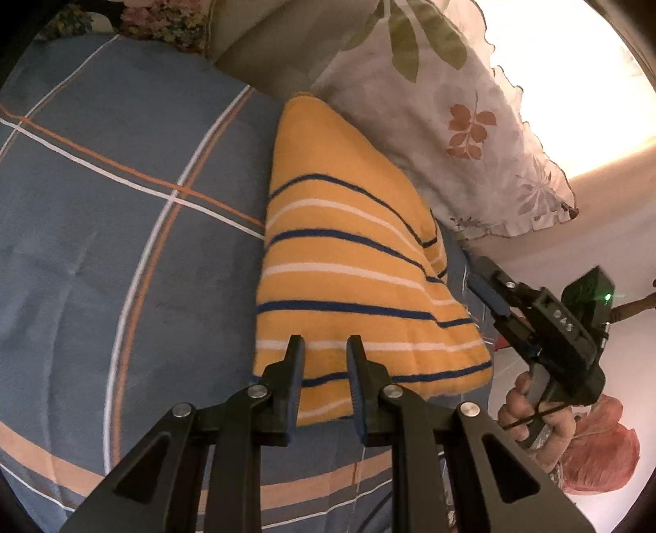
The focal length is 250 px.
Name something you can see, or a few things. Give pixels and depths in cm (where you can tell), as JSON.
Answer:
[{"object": "white floral pillow", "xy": [451, 102], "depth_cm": 19.6}, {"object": "blue plaid bedsheet", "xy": [102, 245]}, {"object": "small orange garment", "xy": [349, 262], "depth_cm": 15.2}]

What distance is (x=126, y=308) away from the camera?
0.12m

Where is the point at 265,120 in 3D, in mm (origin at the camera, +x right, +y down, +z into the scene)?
(-62, -159, 217)

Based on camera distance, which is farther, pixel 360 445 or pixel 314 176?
pixel 360 445

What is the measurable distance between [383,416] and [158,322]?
13.4 cm

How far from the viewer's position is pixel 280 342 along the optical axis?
0.408 ft

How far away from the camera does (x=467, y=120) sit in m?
0.21

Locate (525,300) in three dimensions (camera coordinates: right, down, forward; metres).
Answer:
(0.175, 0.022, 0.169)

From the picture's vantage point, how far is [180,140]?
0.508ft

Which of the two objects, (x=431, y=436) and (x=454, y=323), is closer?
(x=431, y=436)

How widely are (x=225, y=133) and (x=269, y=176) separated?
59 mm

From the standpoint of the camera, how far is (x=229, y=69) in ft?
0.75

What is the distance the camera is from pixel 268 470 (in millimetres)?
144

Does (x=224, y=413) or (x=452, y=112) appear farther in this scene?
(x=452, y=112)

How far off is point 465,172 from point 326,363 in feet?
1.01

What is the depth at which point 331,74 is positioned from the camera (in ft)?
0.70

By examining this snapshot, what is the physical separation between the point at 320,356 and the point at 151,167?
0.17m

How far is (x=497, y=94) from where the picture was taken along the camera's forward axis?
172 mm
